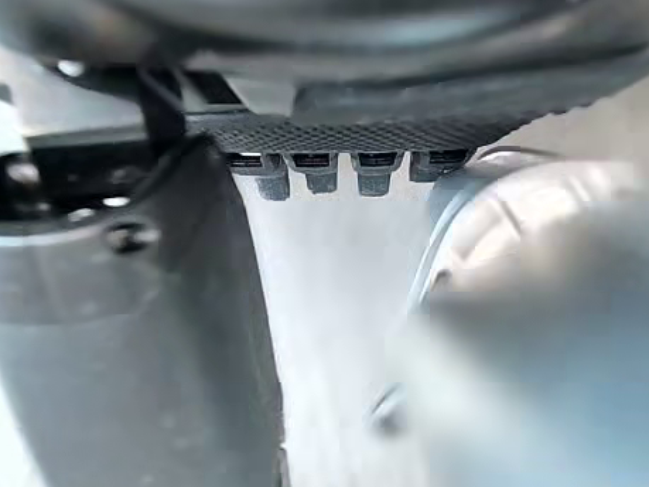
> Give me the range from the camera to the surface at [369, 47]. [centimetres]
~5.0cm
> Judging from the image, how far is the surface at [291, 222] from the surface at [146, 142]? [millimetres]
~507mm
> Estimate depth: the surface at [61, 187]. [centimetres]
~5.7cm
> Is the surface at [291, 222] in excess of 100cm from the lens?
no
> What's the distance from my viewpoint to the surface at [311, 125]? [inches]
~2.8in
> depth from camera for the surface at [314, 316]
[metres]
~0.565m
